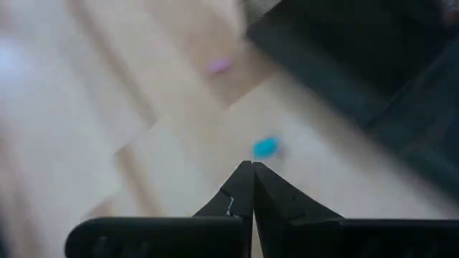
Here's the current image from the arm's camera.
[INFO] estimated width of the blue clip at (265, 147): 0.017 meters
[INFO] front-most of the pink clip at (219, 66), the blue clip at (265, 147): the blue clip
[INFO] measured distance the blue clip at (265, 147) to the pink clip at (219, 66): 0.075 meters
